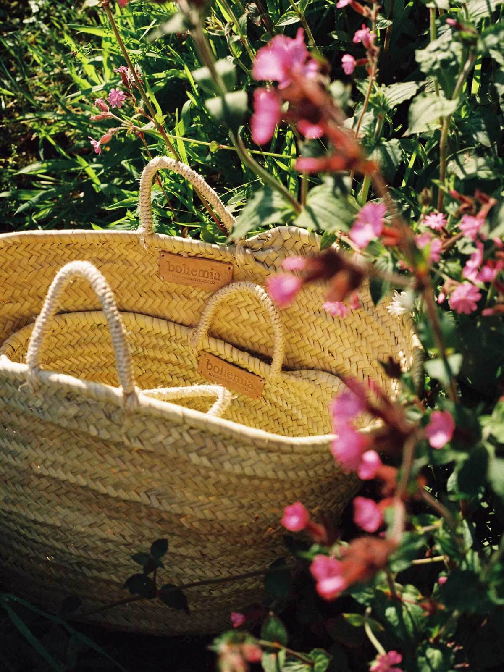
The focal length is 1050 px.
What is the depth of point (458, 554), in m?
0.790
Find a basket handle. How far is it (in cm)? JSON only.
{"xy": [108, 312], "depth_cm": 87.3}
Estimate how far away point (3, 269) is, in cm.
113.2
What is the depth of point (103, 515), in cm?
95.5
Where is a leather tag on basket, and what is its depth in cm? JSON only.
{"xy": [194, 271], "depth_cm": 115.6}
